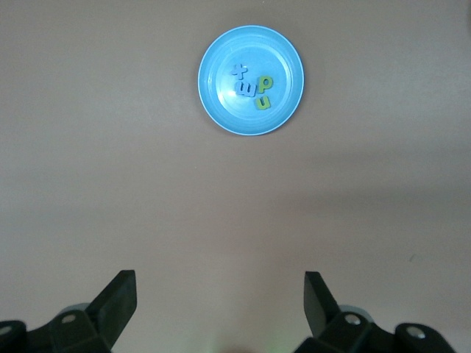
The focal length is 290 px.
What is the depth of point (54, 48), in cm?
56.9
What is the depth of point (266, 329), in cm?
65.7
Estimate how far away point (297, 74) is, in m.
0.529
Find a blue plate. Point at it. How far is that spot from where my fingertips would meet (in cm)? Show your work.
Where the fingertips would meet: at (219, 287), depth ≈ 16.4 cm
Blue plate: at (251, 75), depth ≈ 54.9 cm
Forward = object depth − fingertip depth = 54.9 − 16.4 = 38.5 cm
Right of the fingertips ≈ 3.6 cm
Down from the fingertips ≈ -26.3 cm
Straight-line distance = √(forward² + right² + down²) = √(38.5² + 3.6² + (-26.3)²) = 46.8 cm
